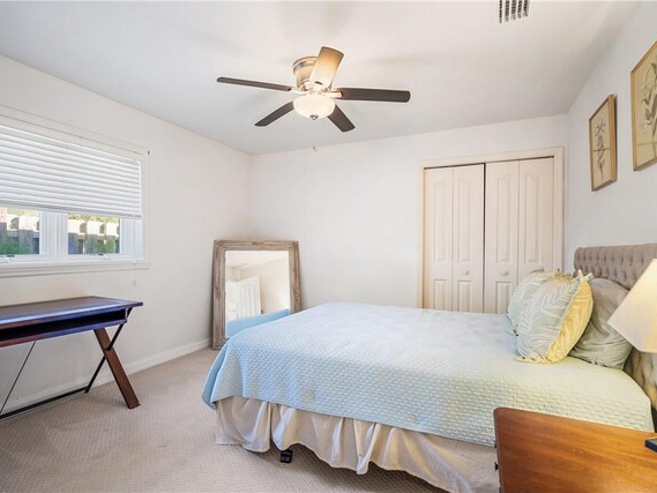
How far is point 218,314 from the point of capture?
12.9 feet

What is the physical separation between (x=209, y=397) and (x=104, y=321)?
1002mm

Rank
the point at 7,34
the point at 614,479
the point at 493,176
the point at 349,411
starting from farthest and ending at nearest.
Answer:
1. the point at 493,176
2. the point at 7,34
3. the point at 349,411
4. the point at 614,479

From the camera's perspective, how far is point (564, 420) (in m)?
1.08

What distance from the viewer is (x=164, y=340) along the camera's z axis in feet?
11.3

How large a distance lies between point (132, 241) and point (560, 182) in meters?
4.09

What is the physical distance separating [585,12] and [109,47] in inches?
109

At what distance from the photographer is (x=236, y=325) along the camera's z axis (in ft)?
13.0

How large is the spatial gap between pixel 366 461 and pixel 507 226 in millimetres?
2684

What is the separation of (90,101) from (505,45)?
3.14m

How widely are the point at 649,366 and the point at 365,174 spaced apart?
3097mm

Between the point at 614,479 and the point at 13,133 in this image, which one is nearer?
the point at 614,479

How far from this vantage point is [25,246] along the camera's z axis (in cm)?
250

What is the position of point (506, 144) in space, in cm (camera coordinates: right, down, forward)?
(179, -102, 336)

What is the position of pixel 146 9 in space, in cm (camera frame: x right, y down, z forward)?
(-97, -126, 179)

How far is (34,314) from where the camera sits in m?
2.03

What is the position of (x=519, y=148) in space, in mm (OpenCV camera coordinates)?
(1889, -974, 3314)

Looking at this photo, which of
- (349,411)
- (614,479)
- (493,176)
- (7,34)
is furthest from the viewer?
(493,176)

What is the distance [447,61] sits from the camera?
2.25 meters

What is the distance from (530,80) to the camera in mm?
2496

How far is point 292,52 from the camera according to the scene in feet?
7.04

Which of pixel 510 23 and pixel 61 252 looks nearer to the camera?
pixel 510 23
